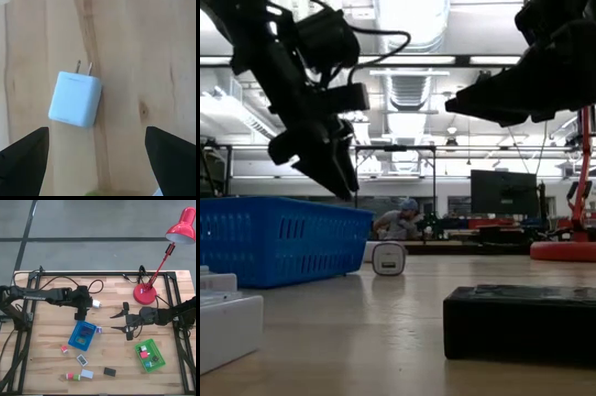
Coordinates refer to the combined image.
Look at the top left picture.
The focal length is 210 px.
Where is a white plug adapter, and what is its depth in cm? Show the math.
Location: (76, 98)
Edge pixels: (69, 123), (81, 74)
Size in pixels = √((81 − 69)² + (123 − 74)²) = 50 px
True size ≈ 4.4 cm
Distance from the camera = focal length × true size / size in pixels = 210 × 4.4 / 50 = 18.5 cm
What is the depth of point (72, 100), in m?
0.182
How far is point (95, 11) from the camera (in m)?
0.220
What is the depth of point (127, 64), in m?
0.200
